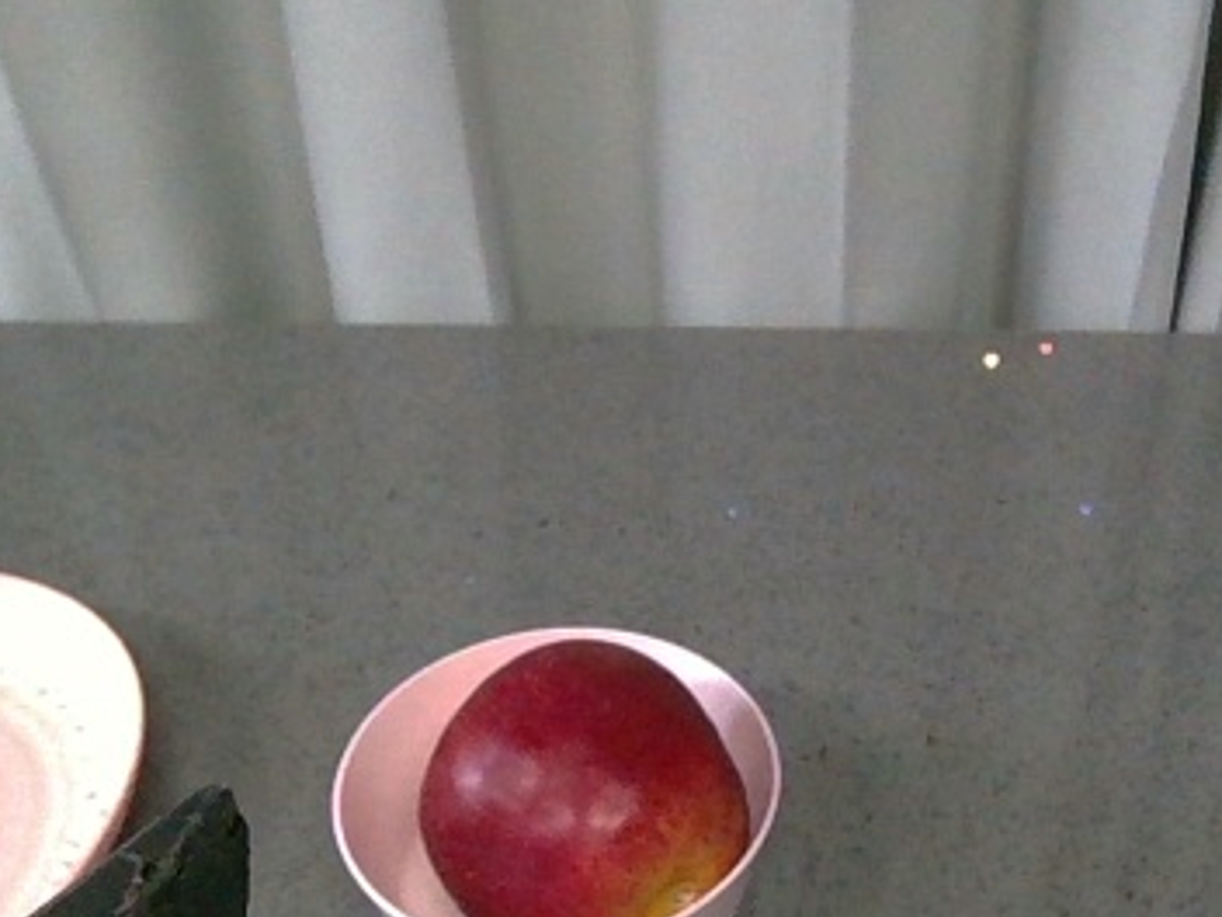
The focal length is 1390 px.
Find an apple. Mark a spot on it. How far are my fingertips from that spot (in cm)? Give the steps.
Where the fingertips would meet: pixel (814, 827), depth ~ 10.0 cm
Apple: pixel (584, 811), depth ~ 34.3 cm
Forward = object depth - fingertip depth = 34.3 - 10.0 = 24.3 cm
Right of the fingertips ~ -3.8 cm
Down from the fingertips ~ 5.0 cm
Distance = sqrt(forward**2 + right**2 + down**2) = sqrt(24.3**2 + (-3.8)**2 + 5.0**2) = 25.1 cm
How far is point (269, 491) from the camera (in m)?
0.593
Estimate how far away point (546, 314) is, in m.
0.750
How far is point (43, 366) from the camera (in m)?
0.700
